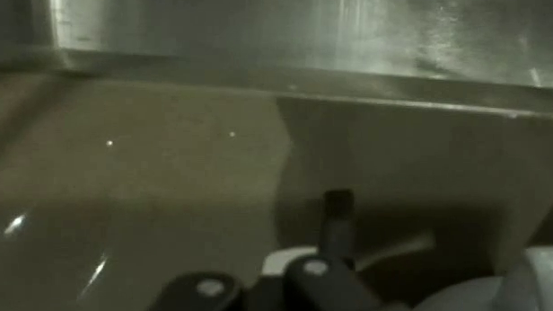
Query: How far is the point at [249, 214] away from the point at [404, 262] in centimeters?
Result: 4.7 centimeters
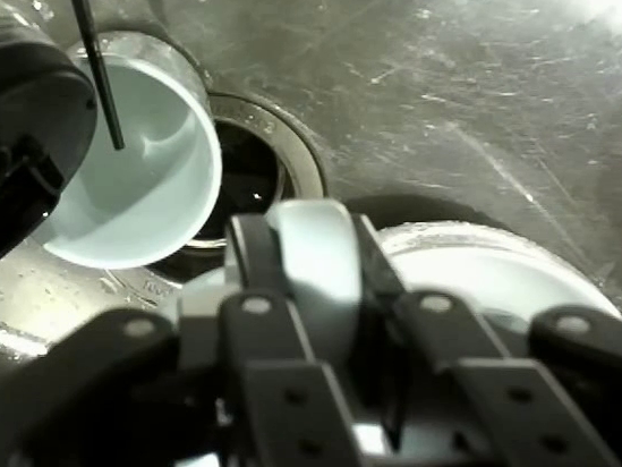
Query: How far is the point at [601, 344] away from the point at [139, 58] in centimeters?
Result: 21.4 centimeters
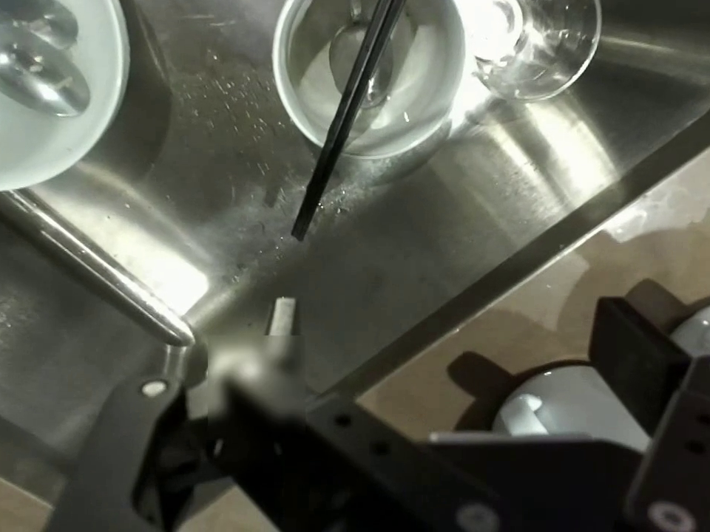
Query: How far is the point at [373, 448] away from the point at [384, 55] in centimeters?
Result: 31.8 centimeters
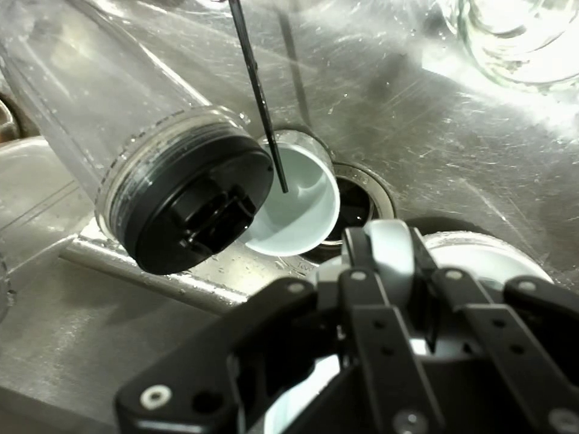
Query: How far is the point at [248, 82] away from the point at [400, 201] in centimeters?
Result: 16.1 centimeters
